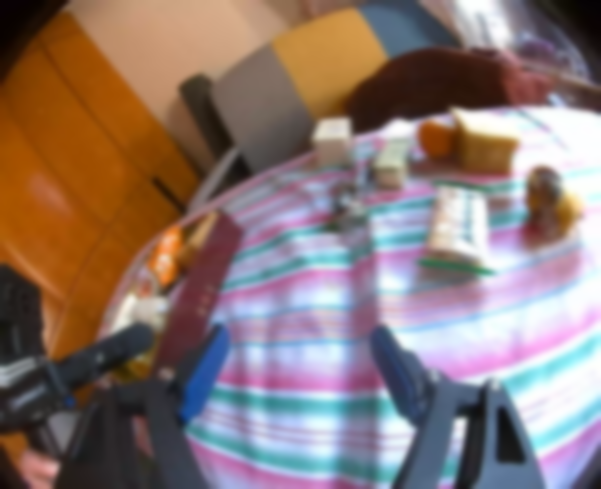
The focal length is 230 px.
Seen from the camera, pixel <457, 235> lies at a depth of 0.142 m.
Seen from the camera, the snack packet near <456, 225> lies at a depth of 0.148 m.
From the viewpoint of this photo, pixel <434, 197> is 0.199 m away.
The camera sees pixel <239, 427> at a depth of 0.153 m.
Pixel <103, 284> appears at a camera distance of 0.707 m.
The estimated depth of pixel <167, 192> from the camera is 1.100 m.
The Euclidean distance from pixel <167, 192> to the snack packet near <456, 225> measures 1.337 m.
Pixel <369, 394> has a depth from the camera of 0.130 m.
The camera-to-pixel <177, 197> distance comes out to 1.155 m.
